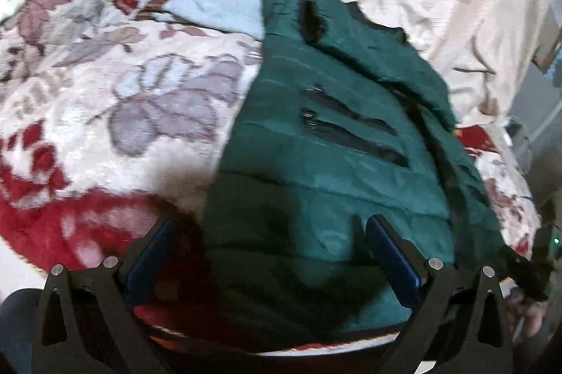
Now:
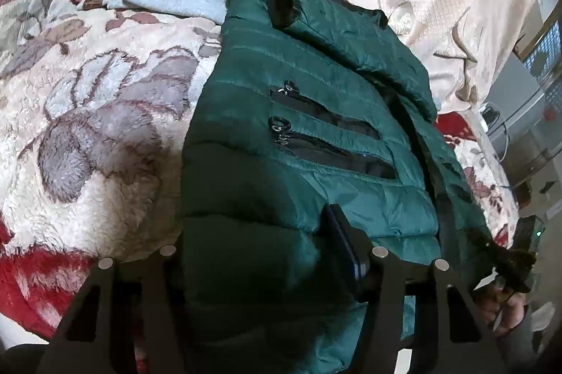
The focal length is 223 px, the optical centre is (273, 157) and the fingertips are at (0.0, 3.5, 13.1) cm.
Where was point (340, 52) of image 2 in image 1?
[362, 64]
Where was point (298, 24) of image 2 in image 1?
[325, 40]
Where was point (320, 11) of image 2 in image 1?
[344, 29]
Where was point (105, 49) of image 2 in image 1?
[164, 53]
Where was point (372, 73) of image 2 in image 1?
[392, 83]
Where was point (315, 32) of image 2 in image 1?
[340, 47]
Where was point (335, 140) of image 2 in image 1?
[355, 130]
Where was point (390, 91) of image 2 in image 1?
[411, 101]
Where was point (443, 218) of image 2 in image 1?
[456, 210]
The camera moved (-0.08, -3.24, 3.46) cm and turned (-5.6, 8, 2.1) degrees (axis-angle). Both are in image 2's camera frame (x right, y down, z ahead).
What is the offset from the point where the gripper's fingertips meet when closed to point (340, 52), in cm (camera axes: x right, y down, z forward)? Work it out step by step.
Same point in image 1: (362, 64)
Lens distortion: too large to triangulate
Depth ≈ 23.9 cm
Right of the camera ≈ 8.0 cm
Down from the camera ≈ -12.7 cm
Offset = (right, down, depth) - fingertips = (8.0, -12.7, 23.9) - (0.0, 3.5, 13.1) = (8.0, -16.2, 10.8) cm
Is that point where the fingertips would close? no
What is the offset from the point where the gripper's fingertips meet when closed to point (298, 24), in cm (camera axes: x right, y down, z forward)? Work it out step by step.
Same point in image 1: (325, 40)
Lens distortion: too large to triangulate
Depth ≈ 21.2 cm
Right of the camera ≈ 2.7 cm
Down from the camera ≈ -14.6 cm
Offset = (right, down, depth) - fingertips = (2.7, -14.6, 21.2) - (0.0, 3.5, 13.1) = (2.7, -18.1, 8.1) cm
Is that point where the fingertips would close? no
